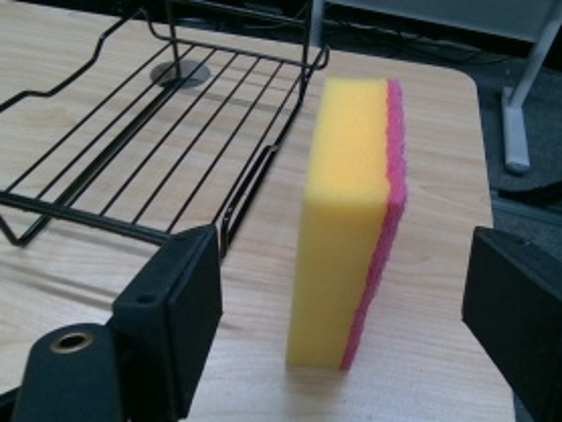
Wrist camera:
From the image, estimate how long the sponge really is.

It comes to about 12.1 centimeters.

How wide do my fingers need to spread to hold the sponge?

Around 2.8 centimeters across.

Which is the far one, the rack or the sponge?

The more distant is the rack.

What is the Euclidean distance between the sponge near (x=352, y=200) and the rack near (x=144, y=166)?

Roughly 20.8 centimeters in a straight line.

